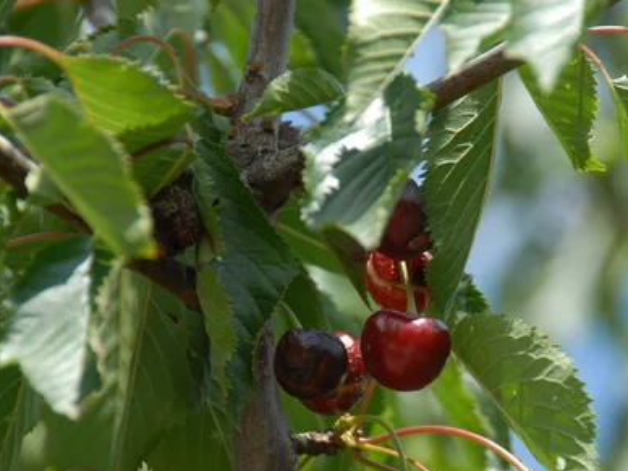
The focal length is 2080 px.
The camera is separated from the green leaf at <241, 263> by 511 millimetres.
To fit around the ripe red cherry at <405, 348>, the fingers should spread 22 millimetres.
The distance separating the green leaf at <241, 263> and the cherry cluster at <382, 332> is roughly 42 millimetres.
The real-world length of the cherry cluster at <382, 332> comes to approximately 61 millimetres.
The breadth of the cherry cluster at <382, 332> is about 39 millimetres.
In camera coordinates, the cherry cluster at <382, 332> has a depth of 529 millimetres.
